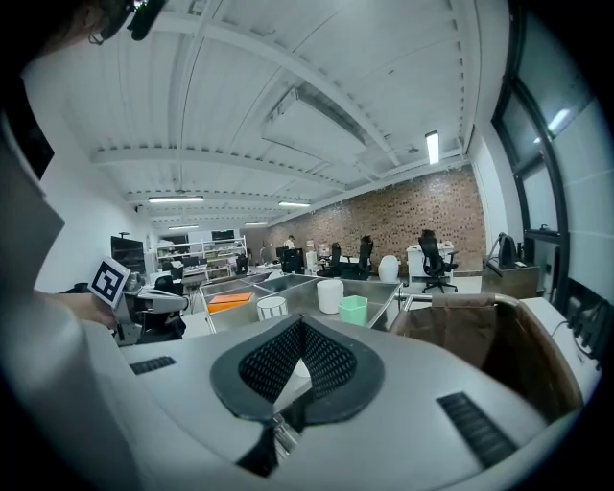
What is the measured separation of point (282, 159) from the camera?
8.610ft

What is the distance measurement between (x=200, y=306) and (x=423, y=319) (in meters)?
4.185

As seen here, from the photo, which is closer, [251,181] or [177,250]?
[251,181]

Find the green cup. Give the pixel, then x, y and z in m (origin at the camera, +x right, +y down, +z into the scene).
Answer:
[352, 310], at (0.106, 0.137, 0.280)

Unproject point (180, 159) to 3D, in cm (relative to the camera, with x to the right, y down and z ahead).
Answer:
(-185.9, -131.1, 163.7)

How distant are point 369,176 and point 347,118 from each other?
1850 millimetres

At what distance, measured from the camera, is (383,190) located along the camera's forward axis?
3.551 meters

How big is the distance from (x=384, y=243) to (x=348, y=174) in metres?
2.136

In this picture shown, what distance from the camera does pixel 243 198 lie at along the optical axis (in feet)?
13.151

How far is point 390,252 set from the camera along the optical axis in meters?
3.580

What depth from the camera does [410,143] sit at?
2166 mm

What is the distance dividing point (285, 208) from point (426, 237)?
4334mm

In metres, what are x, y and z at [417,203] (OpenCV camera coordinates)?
(2.844, -1.015, 2.939)

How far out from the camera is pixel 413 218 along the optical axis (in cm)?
305.3

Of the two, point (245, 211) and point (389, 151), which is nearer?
point (389, 151)

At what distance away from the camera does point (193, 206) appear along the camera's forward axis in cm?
384.3

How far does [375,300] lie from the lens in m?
0.447
